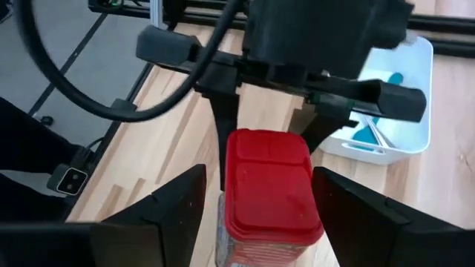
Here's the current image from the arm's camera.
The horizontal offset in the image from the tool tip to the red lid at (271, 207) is 0.5cm right.
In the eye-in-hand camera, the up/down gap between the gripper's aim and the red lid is 1.6cm down.
